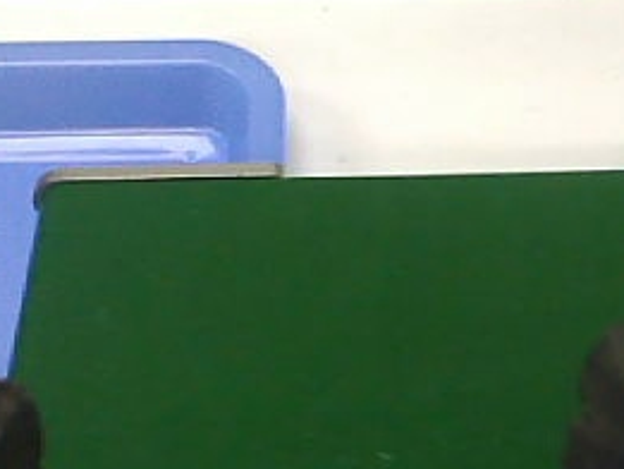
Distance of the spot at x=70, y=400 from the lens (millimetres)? Somewhere near 331 millimetres.
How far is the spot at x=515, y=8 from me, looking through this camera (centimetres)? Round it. Somewhere near 53 centimetres.
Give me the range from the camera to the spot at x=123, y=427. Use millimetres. It's 326 millimetres away.
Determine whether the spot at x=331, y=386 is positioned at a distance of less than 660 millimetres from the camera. Yes.
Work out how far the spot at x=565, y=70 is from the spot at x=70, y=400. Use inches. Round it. Approximately 11 inches.
